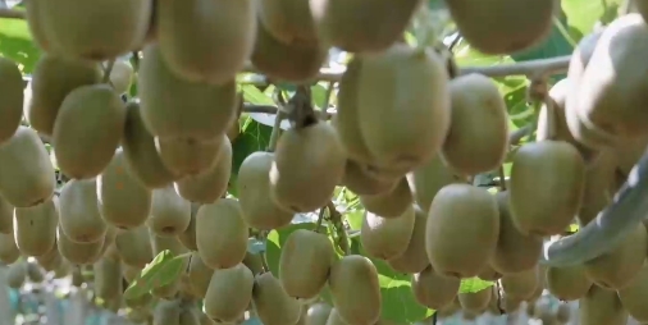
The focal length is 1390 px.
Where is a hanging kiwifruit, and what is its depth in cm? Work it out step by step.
Position in the image: (404, 105)
Edge pixels: (402, 44), (404, 168)
Apparent size = √((404 - 402)² + (168 - 44)²) = 124 px
Physical size ≈ 6.2 cm
Depth = focal length × physical size / apparent size = 1390 × 6.2 / 124 = 69.5 cm
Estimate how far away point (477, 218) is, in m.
0.817
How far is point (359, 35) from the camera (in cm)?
64.4
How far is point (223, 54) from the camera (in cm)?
65.6
